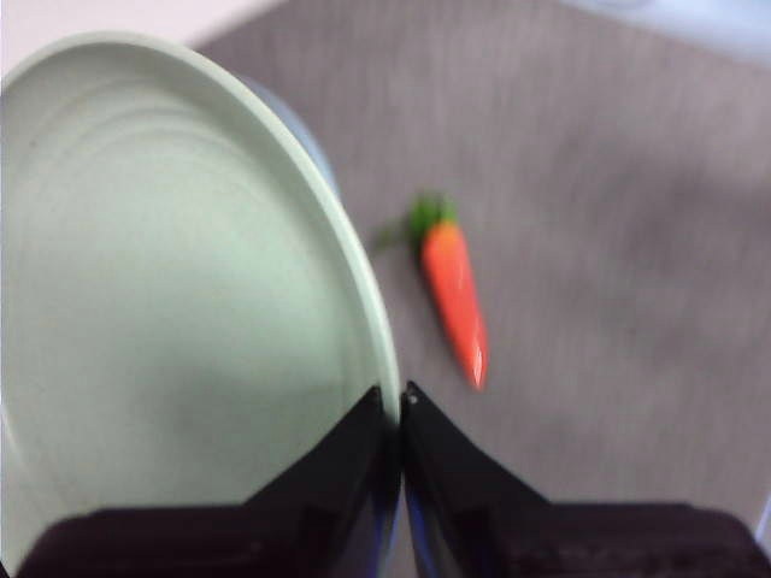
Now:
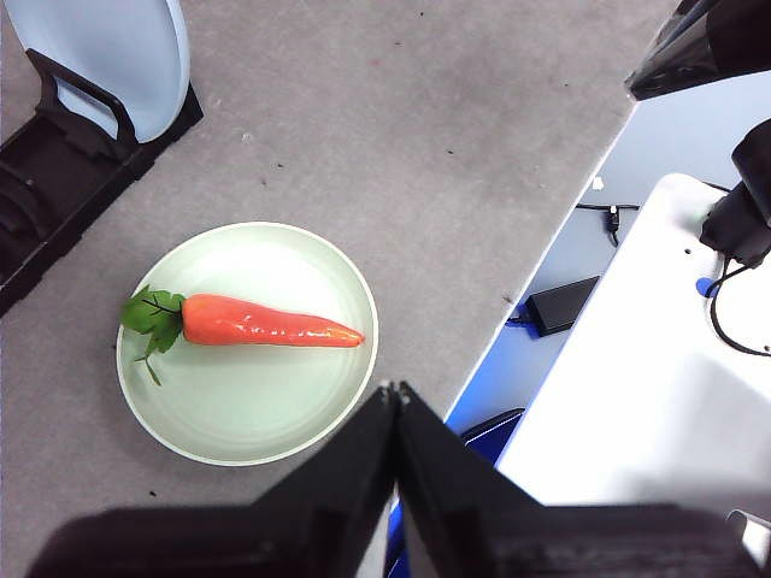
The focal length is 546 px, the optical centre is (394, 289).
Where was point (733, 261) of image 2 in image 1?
out of view
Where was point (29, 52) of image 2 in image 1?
hidden
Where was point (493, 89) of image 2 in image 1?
[669, 278]
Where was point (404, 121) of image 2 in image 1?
[566, 314]
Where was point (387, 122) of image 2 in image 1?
[546, 315]
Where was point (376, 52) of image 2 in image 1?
[527, 233]
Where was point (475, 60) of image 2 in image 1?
[642, 243]
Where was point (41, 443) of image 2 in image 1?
out of view
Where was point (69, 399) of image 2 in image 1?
out of view
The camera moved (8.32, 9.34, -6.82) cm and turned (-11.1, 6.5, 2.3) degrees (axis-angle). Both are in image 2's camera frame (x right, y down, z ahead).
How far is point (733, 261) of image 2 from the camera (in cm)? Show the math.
In image 1: out of view, so can't triangulate
Depth: about 49.8 cm
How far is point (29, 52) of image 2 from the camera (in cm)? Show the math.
In image 1: hidden, so can't triangulate
Depth: about 47.3 cm
